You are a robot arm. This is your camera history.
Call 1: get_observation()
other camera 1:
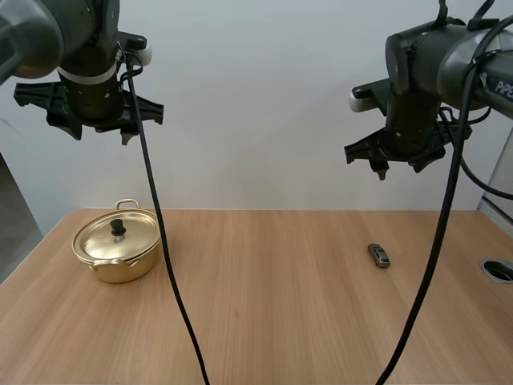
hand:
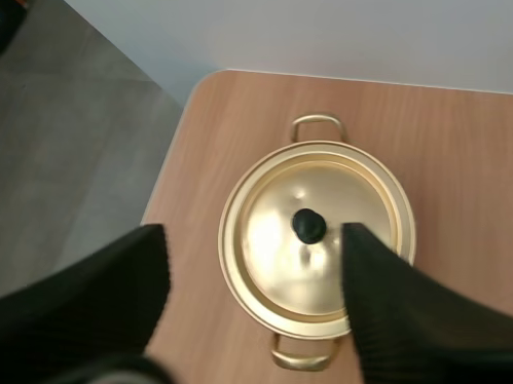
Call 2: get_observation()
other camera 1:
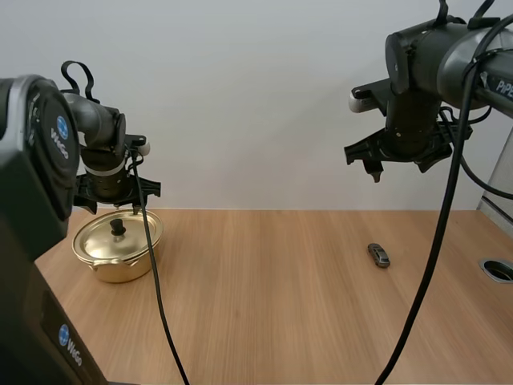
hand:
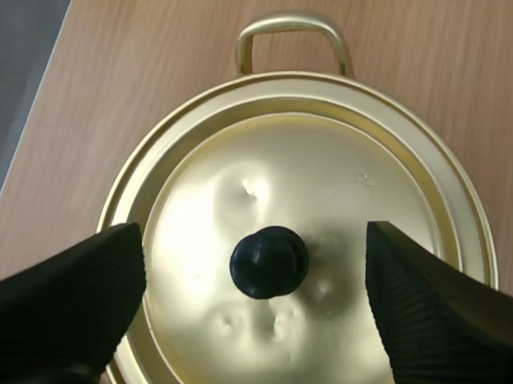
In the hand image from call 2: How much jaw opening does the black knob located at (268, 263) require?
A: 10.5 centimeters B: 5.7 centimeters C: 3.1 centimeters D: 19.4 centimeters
C: 3.1 centimeters
